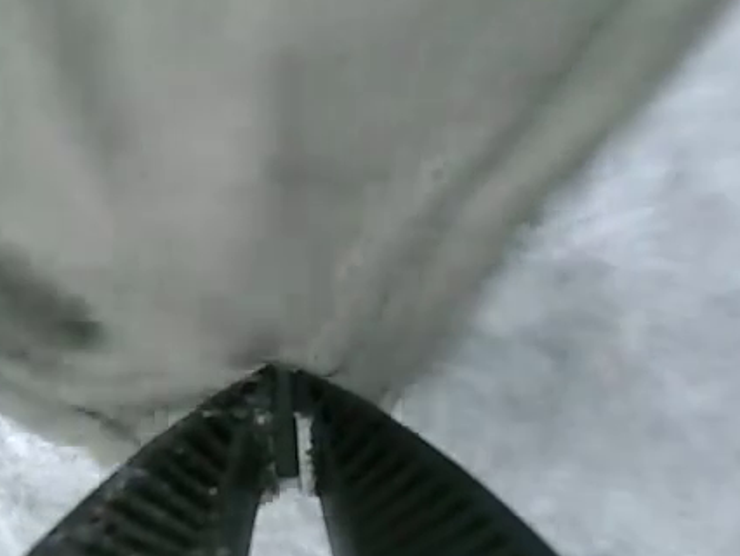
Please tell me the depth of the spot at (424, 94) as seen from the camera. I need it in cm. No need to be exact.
12 centimeters

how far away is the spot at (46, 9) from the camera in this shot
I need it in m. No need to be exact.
0.11 meters

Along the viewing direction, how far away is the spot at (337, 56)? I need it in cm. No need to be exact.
12 centimeters

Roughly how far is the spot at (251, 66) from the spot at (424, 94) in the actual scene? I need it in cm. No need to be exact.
3 centimeters

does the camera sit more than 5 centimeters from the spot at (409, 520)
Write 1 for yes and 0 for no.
1

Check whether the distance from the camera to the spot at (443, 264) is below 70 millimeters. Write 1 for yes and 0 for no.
0

